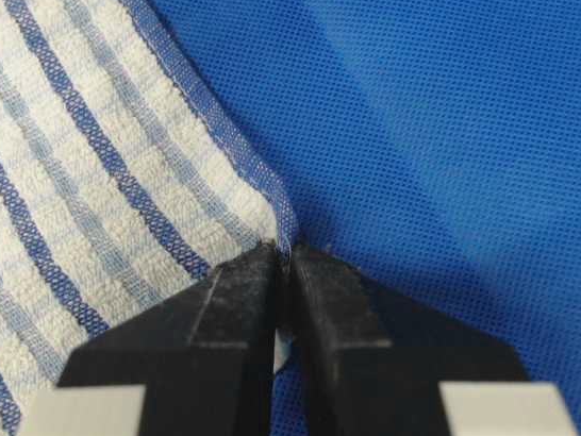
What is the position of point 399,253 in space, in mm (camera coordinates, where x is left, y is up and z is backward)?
(-24, -8, -154)

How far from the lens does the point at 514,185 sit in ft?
0.50

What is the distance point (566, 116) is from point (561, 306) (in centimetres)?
4.2

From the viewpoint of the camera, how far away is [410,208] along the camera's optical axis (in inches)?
6.11

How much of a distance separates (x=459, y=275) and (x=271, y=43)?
2.70 inches

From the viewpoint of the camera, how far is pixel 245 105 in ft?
0.55

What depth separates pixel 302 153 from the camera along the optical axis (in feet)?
0.52

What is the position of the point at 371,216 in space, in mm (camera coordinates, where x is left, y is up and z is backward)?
(-18, 0, -155)

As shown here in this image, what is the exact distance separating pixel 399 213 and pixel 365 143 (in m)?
0.02

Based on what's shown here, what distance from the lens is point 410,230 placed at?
0.15 meters

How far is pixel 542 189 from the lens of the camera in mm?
152

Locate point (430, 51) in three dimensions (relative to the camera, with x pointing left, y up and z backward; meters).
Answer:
(-0.031, 0.037, -0.158)

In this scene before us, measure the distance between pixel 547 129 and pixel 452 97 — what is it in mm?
22

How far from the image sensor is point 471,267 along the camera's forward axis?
0.500 ft

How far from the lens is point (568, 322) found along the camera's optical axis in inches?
5.83

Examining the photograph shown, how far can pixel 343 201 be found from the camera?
0.509ft

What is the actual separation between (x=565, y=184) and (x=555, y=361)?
3.8cm

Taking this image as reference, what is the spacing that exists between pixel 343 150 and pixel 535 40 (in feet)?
0.16
